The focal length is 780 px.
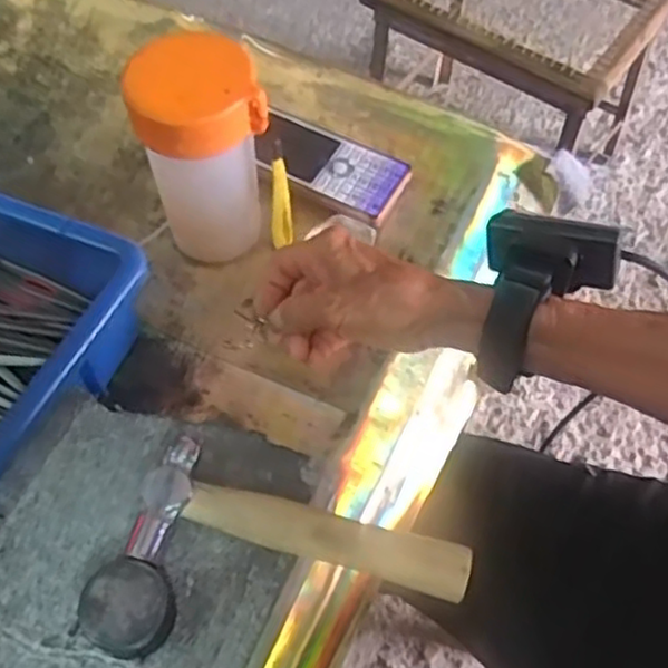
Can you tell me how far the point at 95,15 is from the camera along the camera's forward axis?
0.626 metres

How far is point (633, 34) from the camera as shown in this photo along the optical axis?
970 millimetres

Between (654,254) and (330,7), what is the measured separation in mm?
743

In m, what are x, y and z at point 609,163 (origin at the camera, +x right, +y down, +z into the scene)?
(0.450, -0.278, 1.289)

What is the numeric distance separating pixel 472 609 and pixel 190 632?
197mm

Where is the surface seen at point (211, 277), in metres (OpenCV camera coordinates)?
(-0.080, -0.037, 0.508)

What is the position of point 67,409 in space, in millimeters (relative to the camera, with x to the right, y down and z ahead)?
(-136, 39, 392)

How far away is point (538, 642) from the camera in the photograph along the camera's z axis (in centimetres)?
44.2

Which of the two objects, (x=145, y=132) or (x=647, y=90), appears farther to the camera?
(x=647, y=90)

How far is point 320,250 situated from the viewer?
1.405 feet

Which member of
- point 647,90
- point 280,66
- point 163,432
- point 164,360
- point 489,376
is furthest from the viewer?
point 647,90

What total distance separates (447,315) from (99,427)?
0.186 m

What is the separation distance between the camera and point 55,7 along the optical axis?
640mm

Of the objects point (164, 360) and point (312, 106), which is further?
point (312, 106)

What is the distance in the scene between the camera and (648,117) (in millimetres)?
1348

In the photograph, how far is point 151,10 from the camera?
619mm

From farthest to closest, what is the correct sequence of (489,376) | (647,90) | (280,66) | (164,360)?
(647,90) > (280,66) > (164,360) > (489,376)

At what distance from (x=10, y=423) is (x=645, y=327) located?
0.317m

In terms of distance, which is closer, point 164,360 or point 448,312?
point 448,312

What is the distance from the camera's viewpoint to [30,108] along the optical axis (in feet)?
1.912

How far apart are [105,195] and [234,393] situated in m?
0.184

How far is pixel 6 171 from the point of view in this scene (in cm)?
55.0

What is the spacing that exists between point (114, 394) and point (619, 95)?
1.044 m
